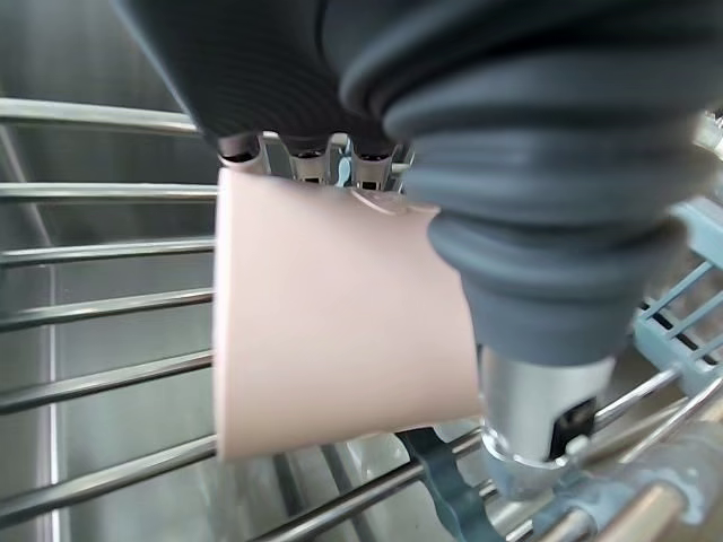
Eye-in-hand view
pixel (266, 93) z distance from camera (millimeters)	75
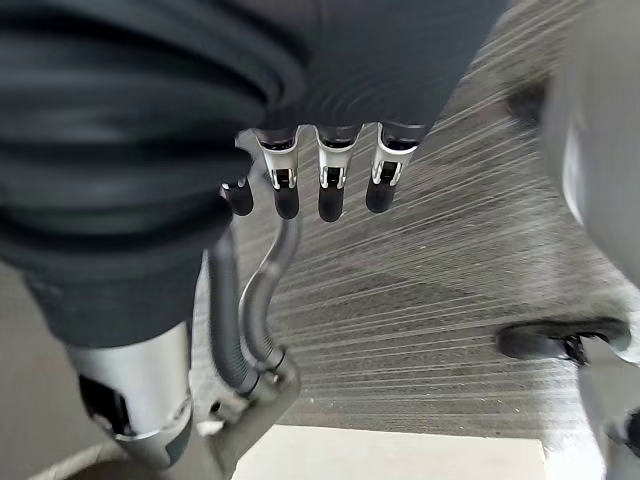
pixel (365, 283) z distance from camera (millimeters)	701
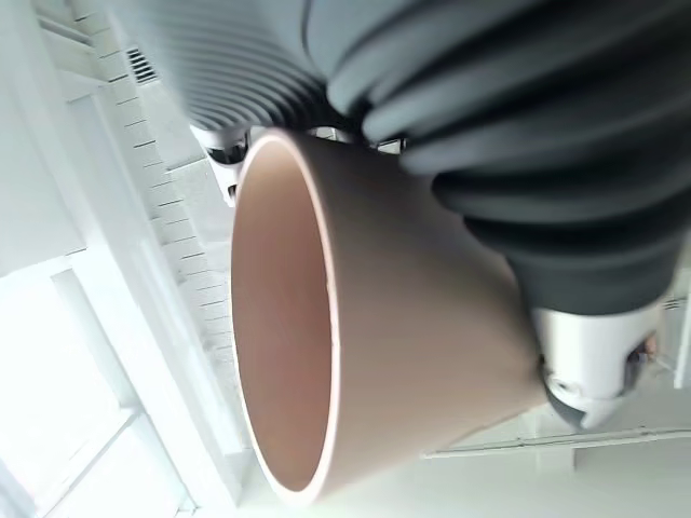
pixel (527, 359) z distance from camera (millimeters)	85
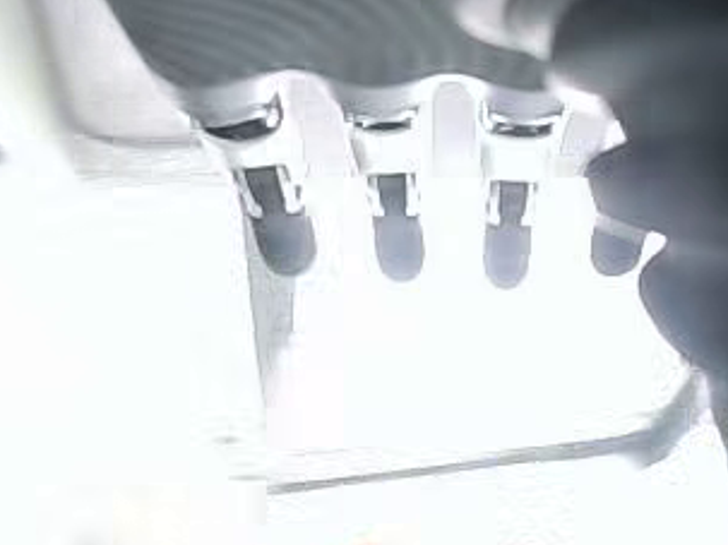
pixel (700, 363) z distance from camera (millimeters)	62
